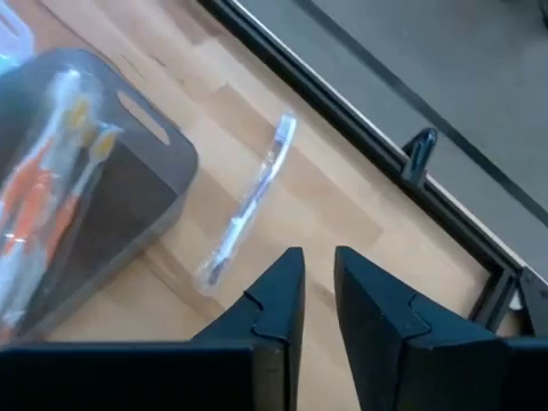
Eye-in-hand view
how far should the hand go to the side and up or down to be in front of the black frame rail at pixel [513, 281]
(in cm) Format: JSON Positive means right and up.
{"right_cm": 21.1, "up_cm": -14.9}
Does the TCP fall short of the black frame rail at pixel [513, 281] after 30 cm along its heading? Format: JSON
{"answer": false}
